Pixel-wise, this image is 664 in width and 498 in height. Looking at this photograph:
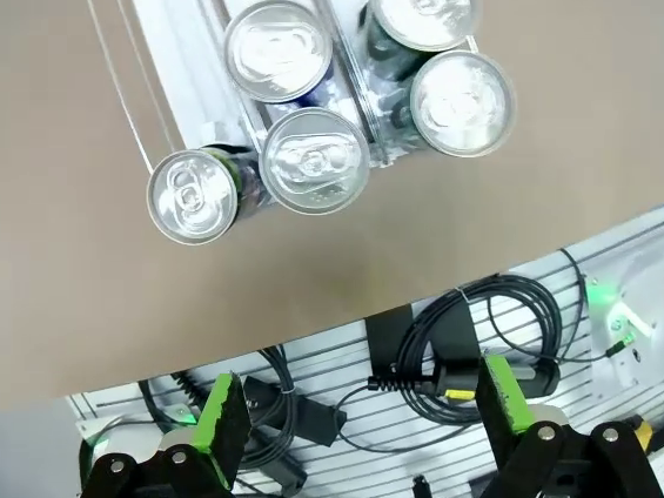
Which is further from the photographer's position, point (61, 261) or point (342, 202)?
point (61, 261)

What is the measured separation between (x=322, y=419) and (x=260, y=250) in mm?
317

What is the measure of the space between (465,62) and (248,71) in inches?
4.01

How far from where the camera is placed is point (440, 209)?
13.54 inches

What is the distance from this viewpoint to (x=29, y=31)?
0.30m

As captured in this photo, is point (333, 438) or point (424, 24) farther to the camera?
point (333, 438)

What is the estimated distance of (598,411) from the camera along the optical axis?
0.57 m

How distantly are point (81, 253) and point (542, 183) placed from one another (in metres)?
0.43

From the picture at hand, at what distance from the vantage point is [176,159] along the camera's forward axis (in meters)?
0.21

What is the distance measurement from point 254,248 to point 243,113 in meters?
0.11

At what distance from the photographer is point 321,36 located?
0.18 meters

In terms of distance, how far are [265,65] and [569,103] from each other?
0.28 meters

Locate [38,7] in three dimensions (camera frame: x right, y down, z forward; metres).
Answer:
(-0.281, -0.231, 0.290)

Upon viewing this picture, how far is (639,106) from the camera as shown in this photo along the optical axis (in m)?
0.31

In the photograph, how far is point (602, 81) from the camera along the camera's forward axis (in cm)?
30.8

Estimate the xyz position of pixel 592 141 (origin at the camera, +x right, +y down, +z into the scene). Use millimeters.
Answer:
(234, -96, 324)

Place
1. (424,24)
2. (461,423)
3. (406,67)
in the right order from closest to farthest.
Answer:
(424,24) → (406,67) → (461,423)

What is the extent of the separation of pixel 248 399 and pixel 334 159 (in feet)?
1.48

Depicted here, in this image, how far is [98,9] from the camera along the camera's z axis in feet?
0.97

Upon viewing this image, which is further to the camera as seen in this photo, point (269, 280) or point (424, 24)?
point (269, 280)

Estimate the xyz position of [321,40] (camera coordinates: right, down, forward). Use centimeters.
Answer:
(-0.5, -9.5, 17.9)

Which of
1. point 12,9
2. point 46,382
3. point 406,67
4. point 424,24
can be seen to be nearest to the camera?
point 424,24

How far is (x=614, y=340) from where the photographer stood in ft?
1.65
